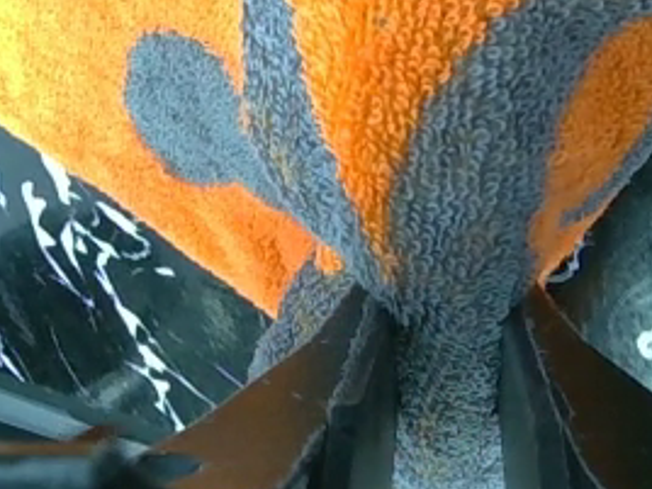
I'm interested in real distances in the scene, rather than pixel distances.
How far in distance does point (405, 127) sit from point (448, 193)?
1.0 cm

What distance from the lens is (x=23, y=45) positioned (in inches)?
8.02

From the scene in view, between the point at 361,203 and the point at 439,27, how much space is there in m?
0.028

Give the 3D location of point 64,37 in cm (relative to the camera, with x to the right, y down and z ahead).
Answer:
(-5.1, -4.1, 19.5)

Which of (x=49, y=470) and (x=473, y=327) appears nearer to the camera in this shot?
(x=49, y=470)

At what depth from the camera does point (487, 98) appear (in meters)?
0.106

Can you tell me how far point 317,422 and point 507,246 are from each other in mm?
42

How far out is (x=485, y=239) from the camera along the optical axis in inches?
4.71

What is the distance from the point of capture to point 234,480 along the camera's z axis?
74 millimetres

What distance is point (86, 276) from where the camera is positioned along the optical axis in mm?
267

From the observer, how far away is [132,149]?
20.3 centimetres

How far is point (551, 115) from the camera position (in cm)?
10.8

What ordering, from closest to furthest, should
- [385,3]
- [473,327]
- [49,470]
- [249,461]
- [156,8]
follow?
1. [49,470]
2. [249,461]
3. [385,3]
4. [473,327]
5. [156,8]

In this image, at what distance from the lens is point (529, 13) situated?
99 mm

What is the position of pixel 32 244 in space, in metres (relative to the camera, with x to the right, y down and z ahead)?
(-0.079, -0.001, 0.275)

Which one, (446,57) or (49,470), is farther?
(446,57)

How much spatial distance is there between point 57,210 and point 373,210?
15.4 cm

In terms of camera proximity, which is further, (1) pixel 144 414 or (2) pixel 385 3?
(1) pixel 144 414

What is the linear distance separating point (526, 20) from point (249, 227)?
0.346 feet

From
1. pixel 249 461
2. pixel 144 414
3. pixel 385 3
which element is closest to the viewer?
pixel 249 461

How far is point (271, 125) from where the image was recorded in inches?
4.96

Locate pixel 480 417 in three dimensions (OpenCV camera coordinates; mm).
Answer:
(23, 25, 140)
